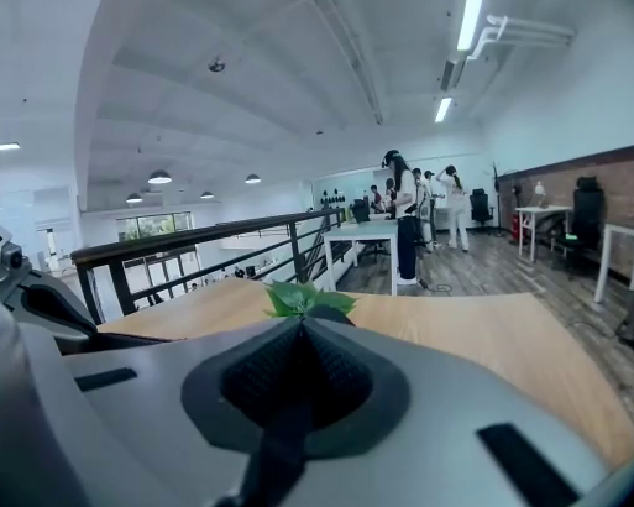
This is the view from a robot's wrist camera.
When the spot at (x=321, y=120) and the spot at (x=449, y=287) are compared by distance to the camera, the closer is the spot at (x=449, y=287).
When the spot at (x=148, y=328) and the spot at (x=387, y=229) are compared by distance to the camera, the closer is the spot at (x=148, y=328).
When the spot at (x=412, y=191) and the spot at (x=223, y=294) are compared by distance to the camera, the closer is the spot at (x=223, y=294).
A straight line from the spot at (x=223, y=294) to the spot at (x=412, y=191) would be 216 cm long.
